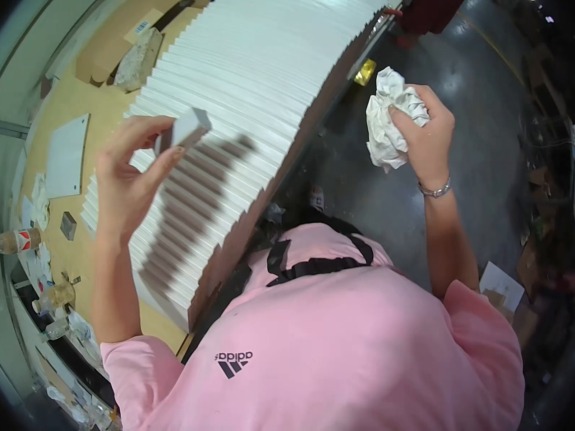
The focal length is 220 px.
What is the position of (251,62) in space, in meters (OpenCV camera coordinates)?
(-0.053, -0.225, 0.266)

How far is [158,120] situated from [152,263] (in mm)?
223

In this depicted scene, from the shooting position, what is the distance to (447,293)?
9.11 inches

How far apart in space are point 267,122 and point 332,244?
234 mm

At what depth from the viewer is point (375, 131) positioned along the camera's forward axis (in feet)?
0.807

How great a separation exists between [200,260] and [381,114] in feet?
1.009

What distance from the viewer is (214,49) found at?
266 mm

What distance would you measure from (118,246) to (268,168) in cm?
20.2

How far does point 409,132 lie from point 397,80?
0.060 m

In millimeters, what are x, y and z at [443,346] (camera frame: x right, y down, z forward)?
(134, 114, 130)

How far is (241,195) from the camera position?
0.925 ft

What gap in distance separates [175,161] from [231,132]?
0.108m

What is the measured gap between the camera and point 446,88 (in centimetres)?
135.4

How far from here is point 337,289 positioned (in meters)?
0.239

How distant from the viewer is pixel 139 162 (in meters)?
0.174

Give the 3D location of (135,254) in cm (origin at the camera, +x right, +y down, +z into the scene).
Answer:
(-24.0, 6.3, 28.7)

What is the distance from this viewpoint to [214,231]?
28.7 centimetres

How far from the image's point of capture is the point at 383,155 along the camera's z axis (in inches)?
10.54
